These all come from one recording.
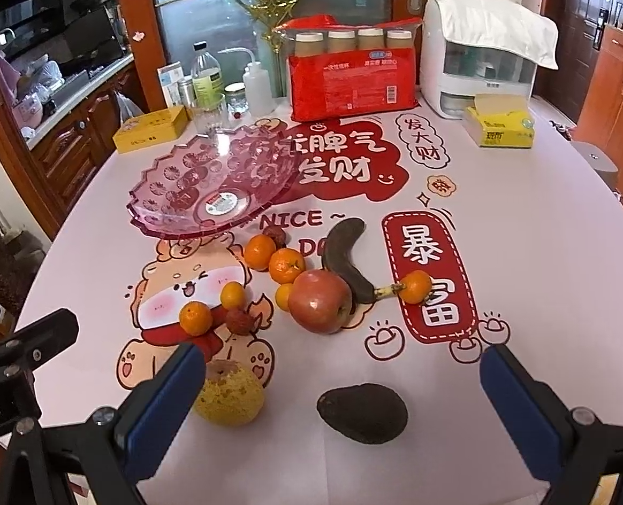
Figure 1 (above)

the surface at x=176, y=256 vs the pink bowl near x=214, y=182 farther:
pink bowl near x=214, y=182
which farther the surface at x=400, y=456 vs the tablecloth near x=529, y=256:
tablecloth near x=529, y=256
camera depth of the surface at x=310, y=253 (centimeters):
43.4
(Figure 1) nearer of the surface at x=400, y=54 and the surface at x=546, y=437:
surface at x=546, y=437
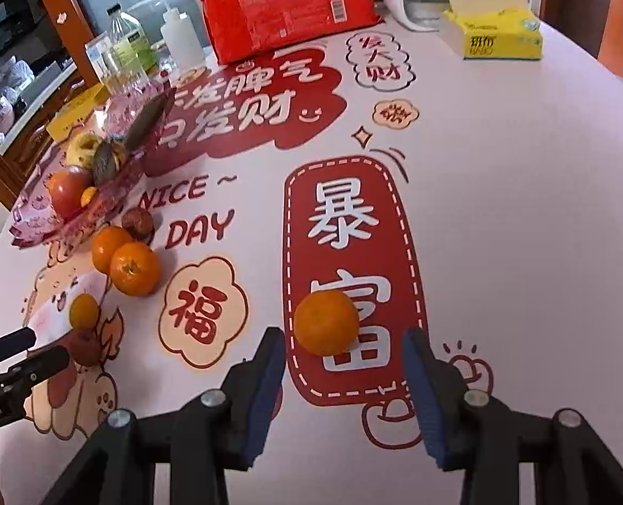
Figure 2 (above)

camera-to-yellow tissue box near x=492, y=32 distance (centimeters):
31.2
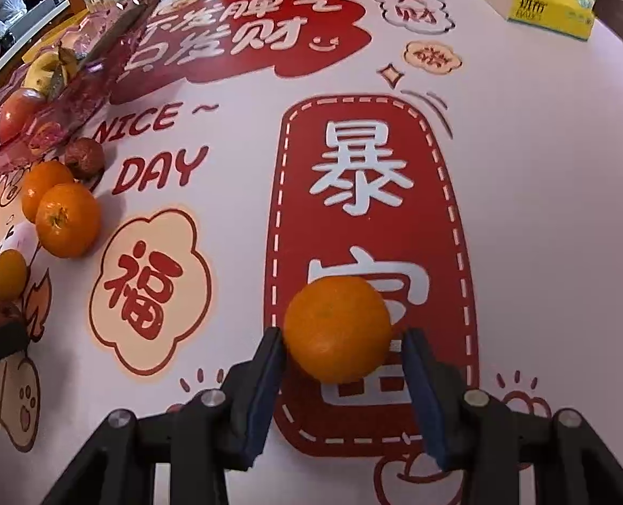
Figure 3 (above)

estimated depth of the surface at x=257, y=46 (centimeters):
25.1
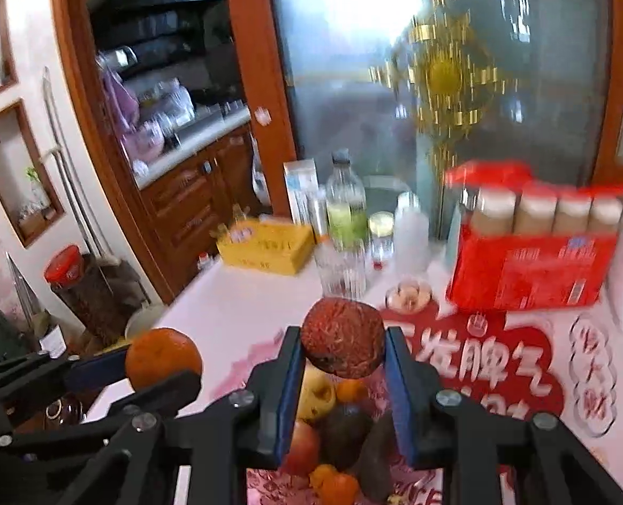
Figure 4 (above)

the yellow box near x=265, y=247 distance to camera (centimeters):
62.9
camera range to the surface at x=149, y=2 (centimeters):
112.7
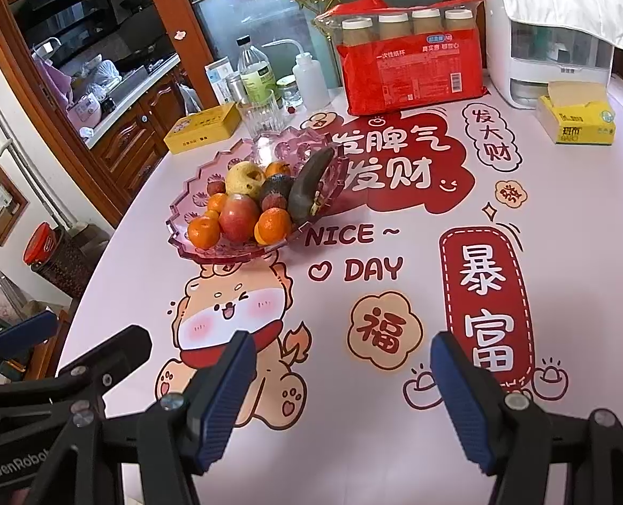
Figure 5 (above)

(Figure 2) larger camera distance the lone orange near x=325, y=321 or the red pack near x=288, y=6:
red pack
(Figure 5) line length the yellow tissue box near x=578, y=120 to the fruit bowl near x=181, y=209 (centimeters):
67.0
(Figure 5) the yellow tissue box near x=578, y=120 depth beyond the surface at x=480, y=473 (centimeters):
16.0
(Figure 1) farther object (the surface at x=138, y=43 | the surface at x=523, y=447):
surface at x=138, y=43
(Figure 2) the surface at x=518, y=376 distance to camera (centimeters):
16.1
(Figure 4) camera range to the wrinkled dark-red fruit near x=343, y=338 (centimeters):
10.3
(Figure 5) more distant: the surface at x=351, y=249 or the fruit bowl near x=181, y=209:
fruit bowl near x=181, y=209
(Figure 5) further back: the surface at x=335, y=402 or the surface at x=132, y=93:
surface at x=132, y=93
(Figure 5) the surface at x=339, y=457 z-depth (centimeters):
26.8
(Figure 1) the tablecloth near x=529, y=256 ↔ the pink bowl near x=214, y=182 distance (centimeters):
52.4
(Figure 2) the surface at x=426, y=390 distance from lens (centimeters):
8.3
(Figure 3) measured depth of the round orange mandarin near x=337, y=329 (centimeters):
10.1
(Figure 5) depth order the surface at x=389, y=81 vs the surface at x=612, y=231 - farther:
surface at x=389, y=81
